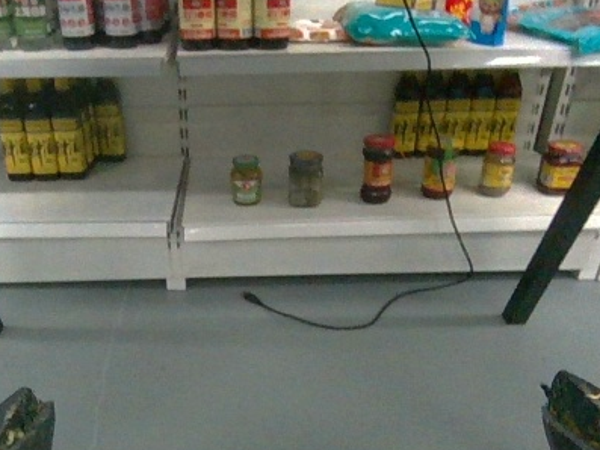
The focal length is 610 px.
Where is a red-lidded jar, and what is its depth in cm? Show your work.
Location: (378, 145)
Edges: (375, 203), (379, 135)
Apparent span = sqrt((379 - 375)^2 + (203 - 135)^2) = 68 px
Physical span: about 14.5 cm
Distance = focal length * physical span / apparent span = 610 * 14.5 / 68 = 130.1 cm
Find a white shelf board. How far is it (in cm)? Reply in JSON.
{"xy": [126, 200], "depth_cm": 134.7}
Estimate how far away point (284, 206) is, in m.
1.320
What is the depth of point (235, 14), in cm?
113.2
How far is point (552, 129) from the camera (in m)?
1.547
